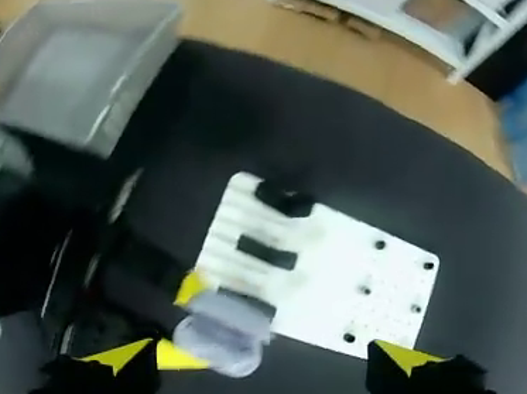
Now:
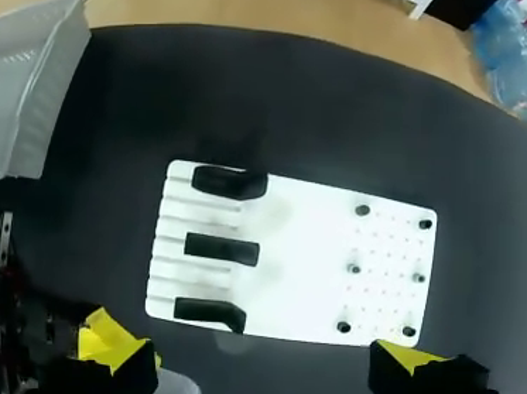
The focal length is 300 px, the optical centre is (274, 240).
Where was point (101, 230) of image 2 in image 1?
[159, 216]
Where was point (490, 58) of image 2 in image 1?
[516, 131]
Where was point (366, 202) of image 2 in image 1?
[384, 239]
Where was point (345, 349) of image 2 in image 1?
[348, 358]
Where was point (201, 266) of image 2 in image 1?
[242, 264]
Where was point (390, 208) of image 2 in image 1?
[402, 247]
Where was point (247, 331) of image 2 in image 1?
[272, 327]
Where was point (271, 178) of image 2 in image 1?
[316, 205]
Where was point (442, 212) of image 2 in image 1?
[445, 259]
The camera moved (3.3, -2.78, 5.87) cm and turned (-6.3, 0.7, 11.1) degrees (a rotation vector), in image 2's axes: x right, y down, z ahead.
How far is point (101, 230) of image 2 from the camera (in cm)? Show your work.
Match in image 1: (159, 216)
Lens distortion: too large to triangulate
Estimated depth: about 27.5 cm
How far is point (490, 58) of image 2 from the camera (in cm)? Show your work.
Match in image 1: (516, 131)
Lens distortion: too large to triangulate
Estimated depth: about 109.6 cm
